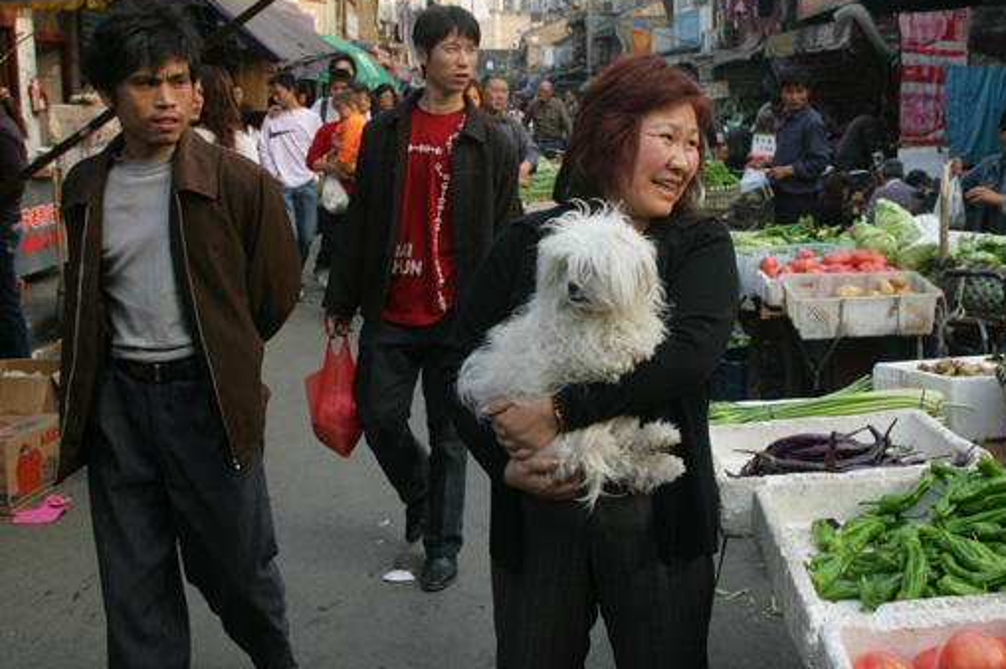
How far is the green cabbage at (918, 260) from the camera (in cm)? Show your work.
Opposite edges: (897, 257), (939, 257)
Real size ~ 24.1 cm
Apparent size = 939 - 897 = 42 px
Focal length ~ 950 px
Depth = focal length * real size / apparent size = 950 * 24.1 / 42 = 545.1 cm
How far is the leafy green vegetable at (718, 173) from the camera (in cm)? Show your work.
Opposite edges: (702, 178), (739, 178)
Real size ~ 37.9 cm
Apparent size = 739 - 702 = 37 px
Depth = focal length * real size / apparent size = 950 * 37.9 / 37 = 973.1 cm
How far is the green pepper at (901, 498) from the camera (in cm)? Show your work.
Opposite edges: (866, 505), (931, 470)
Real size ~ 21.8 cm
Apparent size = sqrt((931 - 866)**2 + (505 - 470)**2) = 74 px
Depth = focal length * real size / apparent size = 950 * 21.8 / 74 = 279.9 cm
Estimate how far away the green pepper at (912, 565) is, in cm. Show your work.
Opposite edges: (913, 531), (905, 600)
Real size ~ 17.4 cm
Apparent size = sqrt((913 - 905)**2 + (600 - 531)**2) = 69 px
Depth = focal length * real size / apparent size = 950 * 17.4 / 69 = 239.6 cm
